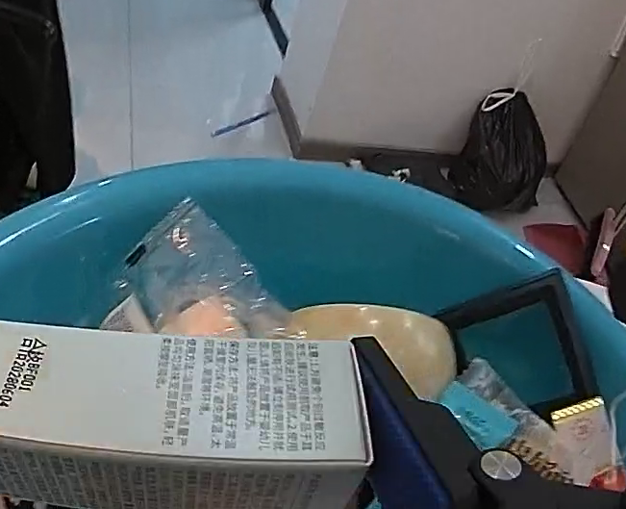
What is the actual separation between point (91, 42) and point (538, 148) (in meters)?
1.424

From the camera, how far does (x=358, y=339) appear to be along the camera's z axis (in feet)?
0.369

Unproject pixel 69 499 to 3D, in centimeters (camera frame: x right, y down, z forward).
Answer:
(-4.3, 4.8, 9.9)

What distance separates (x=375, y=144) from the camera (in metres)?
1.648

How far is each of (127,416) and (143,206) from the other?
0.141 m

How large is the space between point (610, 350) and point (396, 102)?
1.376 meters

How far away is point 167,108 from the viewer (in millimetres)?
1606

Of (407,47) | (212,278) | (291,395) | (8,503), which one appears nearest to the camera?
(291,395)

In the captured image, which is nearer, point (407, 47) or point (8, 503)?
point (8, 503)

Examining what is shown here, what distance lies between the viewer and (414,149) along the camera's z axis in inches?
66.85

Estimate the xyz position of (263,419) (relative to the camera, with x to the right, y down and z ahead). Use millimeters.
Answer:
(-7, 27, 95)

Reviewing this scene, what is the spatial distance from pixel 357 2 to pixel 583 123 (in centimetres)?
94.2

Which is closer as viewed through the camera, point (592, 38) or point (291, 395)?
point (291, 395)

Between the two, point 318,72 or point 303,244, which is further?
point 318,72

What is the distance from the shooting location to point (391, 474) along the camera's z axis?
94 millimetres

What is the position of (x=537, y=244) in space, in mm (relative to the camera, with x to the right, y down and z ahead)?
(661, -12, 1644)

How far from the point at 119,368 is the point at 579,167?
195.1cm

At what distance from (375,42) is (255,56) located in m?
0.652

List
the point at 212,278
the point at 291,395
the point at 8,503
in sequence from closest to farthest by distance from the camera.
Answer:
the point at 291,395, the point at 8,503, the point at 212,278

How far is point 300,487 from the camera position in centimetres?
9.6

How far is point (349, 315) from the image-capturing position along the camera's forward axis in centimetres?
20.2

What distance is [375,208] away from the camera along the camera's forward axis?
0.264 m

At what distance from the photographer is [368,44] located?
138.6cm
